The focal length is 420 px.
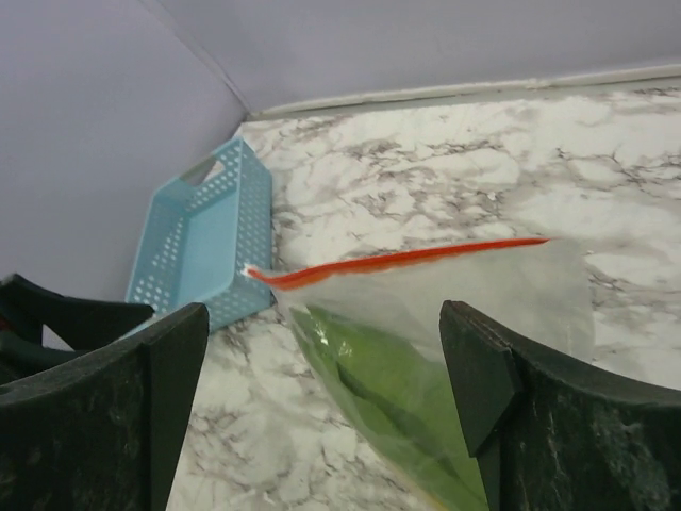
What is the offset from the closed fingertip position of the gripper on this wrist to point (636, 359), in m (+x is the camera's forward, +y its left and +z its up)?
(0.167, -0.232, -0.059)

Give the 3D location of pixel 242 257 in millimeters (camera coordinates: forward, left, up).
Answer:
(528, 126, 1)

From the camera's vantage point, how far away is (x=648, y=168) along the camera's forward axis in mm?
384

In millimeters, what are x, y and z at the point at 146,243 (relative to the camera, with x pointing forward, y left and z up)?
(669, 315, 23)

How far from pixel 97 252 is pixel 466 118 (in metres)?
0.656

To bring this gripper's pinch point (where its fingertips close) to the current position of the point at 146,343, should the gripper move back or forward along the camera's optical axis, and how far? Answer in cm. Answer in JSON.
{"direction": "back", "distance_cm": 4.7}

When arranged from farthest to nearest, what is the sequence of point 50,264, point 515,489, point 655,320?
point 50,264 → point 655,320 → point 515,489

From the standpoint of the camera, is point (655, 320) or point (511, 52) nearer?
point (655, 320)

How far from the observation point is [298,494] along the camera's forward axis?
405mm

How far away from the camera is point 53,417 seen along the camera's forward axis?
2.68 inches

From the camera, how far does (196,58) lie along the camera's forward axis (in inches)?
31.97

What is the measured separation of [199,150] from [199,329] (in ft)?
2.593

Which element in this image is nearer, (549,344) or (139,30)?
(549,344)

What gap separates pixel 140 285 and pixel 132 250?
0.642ft

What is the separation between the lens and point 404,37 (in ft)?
1.844

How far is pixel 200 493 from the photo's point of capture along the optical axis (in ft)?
1.526

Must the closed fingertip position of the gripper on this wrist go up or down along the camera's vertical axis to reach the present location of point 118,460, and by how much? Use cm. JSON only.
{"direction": "down", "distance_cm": 2.5}

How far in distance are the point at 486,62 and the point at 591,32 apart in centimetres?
12.3

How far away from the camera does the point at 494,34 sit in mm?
499

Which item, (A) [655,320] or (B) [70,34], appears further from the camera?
(B) [70,34]

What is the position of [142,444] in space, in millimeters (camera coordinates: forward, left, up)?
(98, 47, -44)

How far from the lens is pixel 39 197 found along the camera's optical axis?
2.189 ft

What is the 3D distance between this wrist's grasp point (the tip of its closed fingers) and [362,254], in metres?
0.371

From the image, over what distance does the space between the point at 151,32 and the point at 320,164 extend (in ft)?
1.356

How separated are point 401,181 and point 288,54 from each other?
33.1cm

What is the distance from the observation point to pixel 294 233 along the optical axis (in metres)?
0.607

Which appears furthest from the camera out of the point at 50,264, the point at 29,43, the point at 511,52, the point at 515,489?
the point at 50,264
